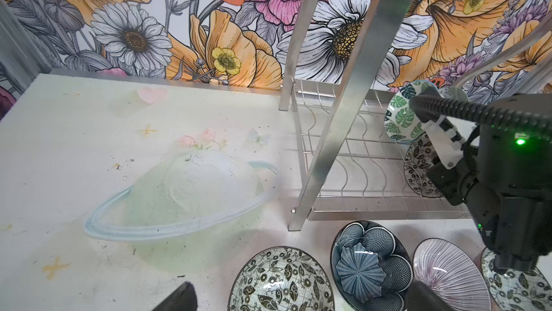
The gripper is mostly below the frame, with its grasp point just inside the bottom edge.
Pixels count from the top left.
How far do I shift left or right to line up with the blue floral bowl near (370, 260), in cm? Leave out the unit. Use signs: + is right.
10.5
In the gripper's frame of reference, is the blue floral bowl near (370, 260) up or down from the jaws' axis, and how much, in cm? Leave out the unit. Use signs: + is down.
17.4
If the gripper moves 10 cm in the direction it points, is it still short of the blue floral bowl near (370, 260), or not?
Yes.
